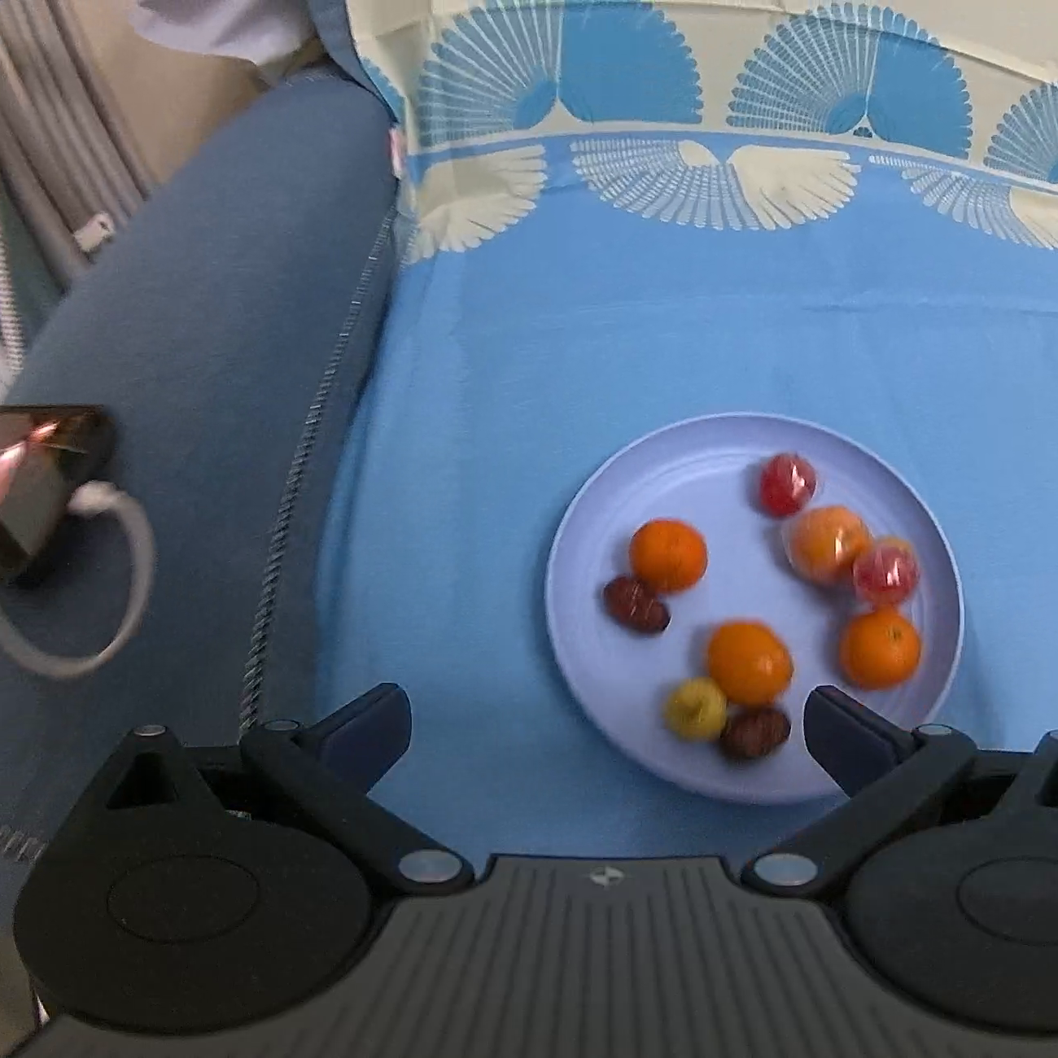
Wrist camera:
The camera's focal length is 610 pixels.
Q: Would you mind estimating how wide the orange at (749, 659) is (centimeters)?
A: Something like 3.9 centimeters.
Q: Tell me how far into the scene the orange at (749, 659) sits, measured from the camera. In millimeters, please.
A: Maybe 243 millimeters.
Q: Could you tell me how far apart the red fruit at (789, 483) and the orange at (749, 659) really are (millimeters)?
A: Approximately 98 millimeters.
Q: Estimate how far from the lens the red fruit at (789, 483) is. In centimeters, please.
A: Depth: 29.3 centimeters.
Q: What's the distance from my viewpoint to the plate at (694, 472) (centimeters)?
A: Depth: 31.5 centimeters.
